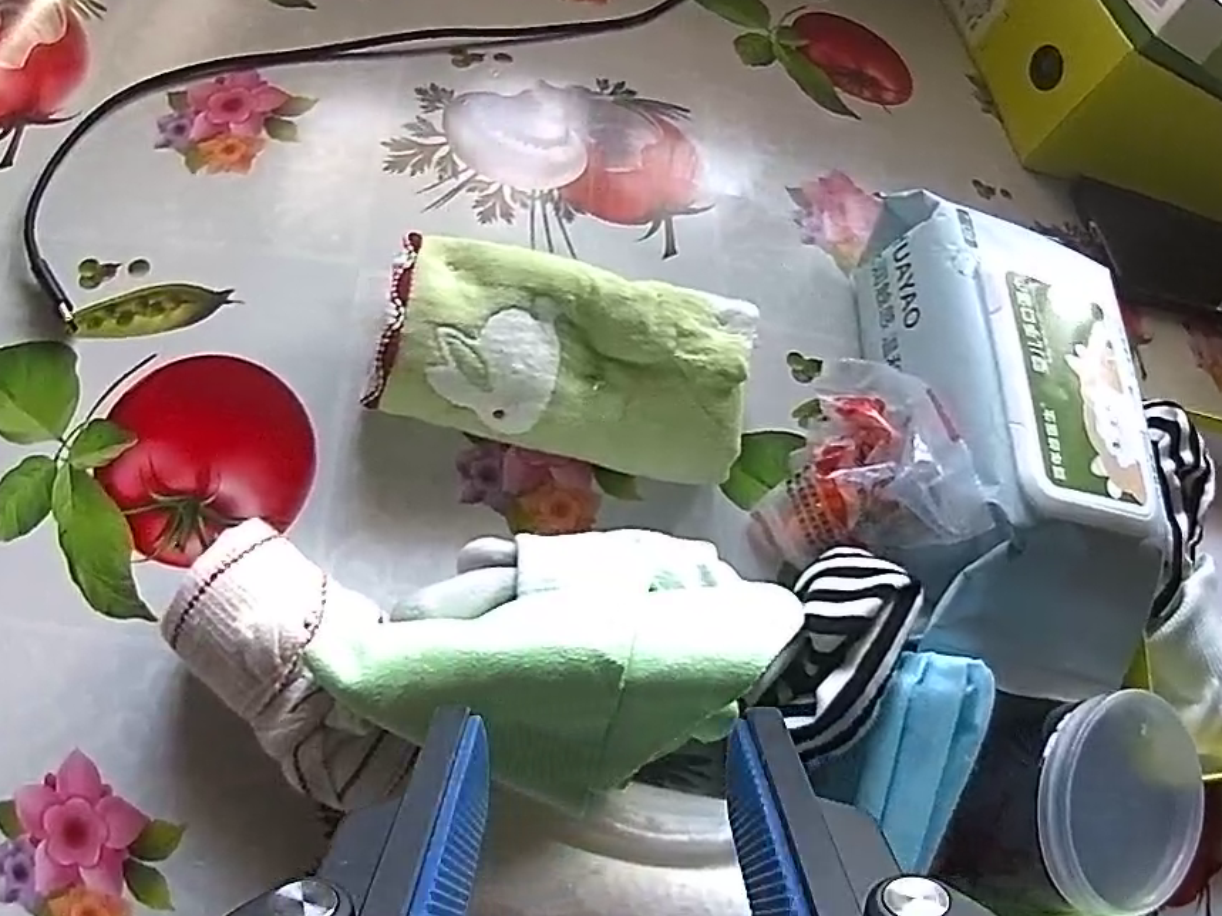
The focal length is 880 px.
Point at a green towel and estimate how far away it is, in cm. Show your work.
Pixel: (505, 343)
Opposite edges: (393, 314), (744, 403)
Span in pixels = sqrt((744 - 393)^2 + (403 - 314)^2) = 362 px
Real span ≈ 10.4 cm
Depth = focal length * real span / span in pixels = 880 * 10.4 / 362 = 25.3 cm
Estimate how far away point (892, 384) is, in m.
0.266
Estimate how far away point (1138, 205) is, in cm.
40.4
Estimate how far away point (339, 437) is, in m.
0.255
